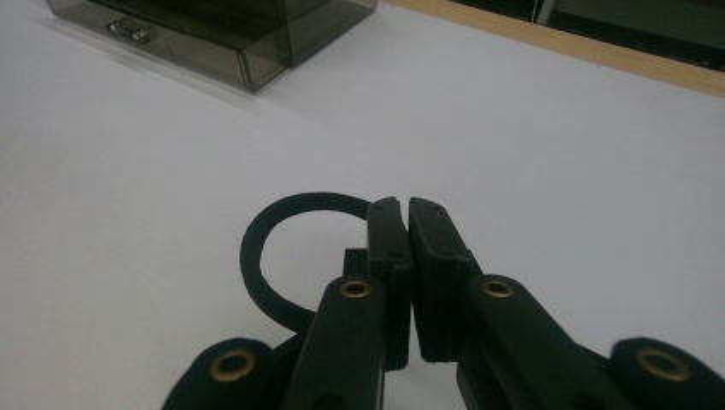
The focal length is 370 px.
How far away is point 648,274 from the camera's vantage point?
0.178 m

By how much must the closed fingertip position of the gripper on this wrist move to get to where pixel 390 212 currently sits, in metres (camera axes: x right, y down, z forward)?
(-0.002, -0.005, -0.021)

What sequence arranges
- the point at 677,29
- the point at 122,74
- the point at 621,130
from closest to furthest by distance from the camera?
the point at 621,130 → the point at 122,74 → the point at 677,29

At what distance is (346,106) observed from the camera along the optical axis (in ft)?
0.853

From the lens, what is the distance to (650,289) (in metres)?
0.173

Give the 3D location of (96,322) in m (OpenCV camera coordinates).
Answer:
(-0.110, 0.048, 0.152)

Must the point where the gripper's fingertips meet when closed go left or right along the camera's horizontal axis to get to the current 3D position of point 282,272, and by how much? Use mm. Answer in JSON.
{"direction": "left", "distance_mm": 45}

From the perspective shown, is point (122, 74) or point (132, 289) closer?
point (132, 289)

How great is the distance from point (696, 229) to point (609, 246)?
0.055 meters

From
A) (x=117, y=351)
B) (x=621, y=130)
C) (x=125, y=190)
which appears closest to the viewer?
(x=117, y=351)

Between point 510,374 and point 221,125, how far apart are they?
233mm

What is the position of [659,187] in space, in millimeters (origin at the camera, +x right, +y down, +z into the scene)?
(176, -11, 219)

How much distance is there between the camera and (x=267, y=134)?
23.7 centimetres

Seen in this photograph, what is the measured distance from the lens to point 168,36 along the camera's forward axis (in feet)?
0.868

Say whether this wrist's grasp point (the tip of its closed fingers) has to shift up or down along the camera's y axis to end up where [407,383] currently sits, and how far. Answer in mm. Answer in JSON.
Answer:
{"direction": "down", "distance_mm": 62}

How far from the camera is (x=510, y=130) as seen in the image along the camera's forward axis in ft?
0.820

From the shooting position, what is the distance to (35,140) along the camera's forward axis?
0.738ft

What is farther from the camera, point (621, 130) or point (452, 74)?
point (452, 74)

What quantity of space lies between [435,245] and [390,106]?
20.3 centimetres

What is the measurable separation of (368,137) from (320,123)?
3.4cm

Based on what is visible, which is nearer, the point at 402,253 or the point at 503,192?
the point at 402,253

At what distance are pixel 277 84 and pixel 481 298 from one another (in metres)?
0.250

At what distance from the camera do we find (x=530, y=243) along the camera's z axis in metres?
0.188

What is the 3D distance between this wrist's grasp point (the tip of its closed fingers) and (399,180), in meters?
0.104

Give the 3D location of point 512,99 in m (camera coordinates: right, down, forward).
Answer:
(0.111, -0.078, 0.274)

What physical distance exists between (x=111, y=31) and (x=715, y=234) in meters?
0.425

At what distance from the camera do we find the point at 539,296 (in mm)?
168
